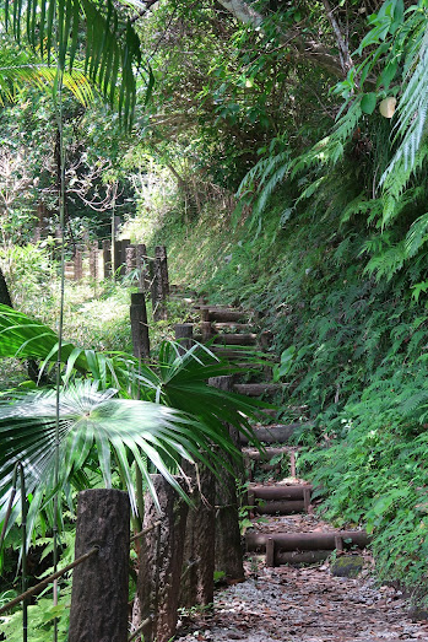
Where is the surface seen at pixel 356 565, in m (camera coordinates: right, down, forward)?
(1.01, 1.74, 5.28)

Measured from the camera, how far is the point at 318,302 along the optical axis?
28.2 feet

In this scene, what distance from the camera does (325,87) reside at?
9526 millimetres

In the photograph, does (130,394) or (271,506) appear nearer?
(130,394)

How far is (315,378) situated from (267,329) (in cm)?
203

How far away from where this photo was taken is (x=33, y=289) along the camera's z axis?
33.9 feet

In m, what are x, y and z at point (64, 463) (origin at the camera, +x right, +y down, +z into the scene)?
(-0.49, 0.46, 2.41)

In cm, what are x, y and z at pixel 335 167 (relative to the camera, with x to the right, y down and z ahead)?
(132, -167, 812)

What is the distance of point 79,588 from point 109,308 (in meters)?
9.70

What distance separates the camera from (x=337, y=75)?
7.78m

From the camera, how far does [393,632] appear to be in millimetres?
3786

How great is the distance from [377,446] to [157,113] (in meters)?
6.97

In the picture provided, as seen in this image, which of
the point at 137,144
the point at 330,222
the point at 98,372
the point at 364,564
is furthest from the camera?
the point at 137,144

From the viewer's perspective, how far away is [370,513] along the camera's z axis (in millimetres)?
5348

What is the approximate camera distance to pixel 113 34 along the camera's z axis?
2052 millimetres

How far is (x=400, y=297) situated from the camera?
289 inches

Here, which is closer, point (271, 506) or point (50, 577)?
point (50, 577)

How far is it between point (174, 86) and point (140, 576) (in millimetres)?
8393

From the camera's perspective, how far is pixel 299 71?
30.3 feet

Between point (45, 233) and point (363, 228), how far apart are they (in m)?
9.69

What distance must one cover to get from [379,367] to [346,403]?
601mm

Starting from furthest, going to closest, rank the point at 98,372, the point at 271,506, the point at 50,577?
the point at 271,506, the point at 98,372, the point at 50,577

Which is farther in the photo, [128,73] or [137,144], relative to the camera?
[137,144]
